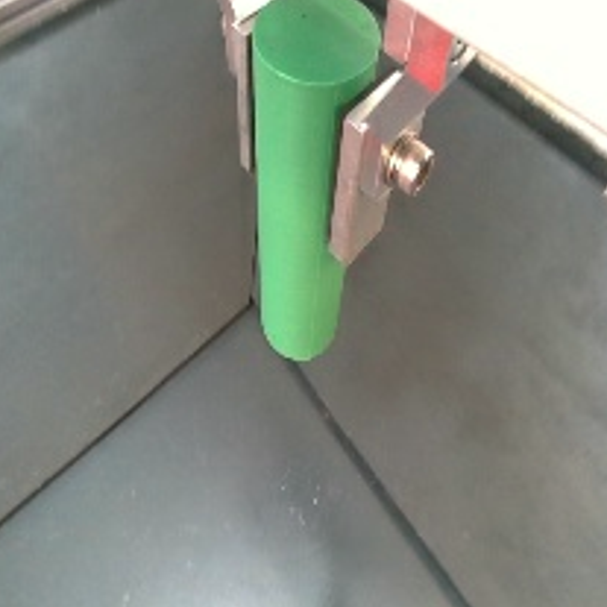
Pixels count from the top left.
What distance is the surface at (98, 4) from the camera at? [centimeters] 32.2
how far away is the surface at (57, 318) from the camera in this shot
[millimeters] 326
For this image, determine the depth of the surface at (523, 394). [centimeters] 28.7
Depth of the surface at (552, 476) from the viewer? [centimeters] 27.9
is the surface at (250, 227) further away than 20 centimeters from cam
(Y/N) Y
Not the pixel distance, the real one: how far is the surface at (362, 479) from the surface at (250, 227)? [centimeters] 17.8
